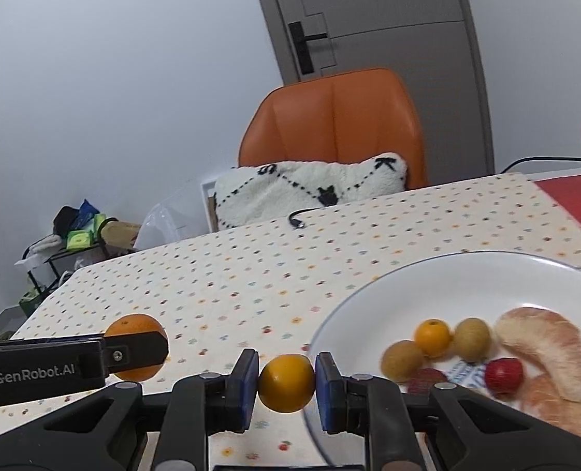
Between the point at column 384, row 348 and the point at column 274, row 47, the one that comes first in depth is the point at column 384, row 348.
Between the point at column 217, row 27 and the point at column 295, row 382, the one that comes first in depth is the point at column 295, row 382.
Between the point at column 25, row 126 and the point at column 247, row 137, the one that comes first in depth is the point at column 247, row 137.
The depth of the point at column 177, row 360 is thirty-one centimetres.
